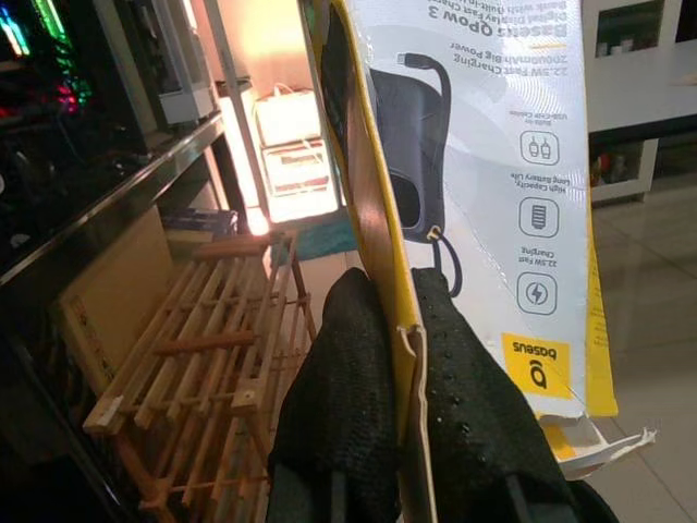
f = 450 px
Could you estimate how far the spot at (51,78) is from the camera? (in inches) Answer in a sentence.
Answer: Measured from the camera, the spot at (51,78) is 36.3 in away.
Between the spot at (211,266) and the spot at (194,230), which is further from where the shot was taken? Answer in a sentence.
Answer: Of the two, the spot at (194,230) and the spot at (211,266), the farther is the spot at (194,230).
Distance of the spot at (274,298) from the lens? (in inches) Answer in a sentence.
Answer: The spot at (274,298) lies at roughly 34.0 in from the camera.
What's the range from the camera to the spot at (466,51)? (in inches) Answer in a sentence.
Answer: Relative to the camera, the spot at (466,51) sits at a depth of 5.3 in.
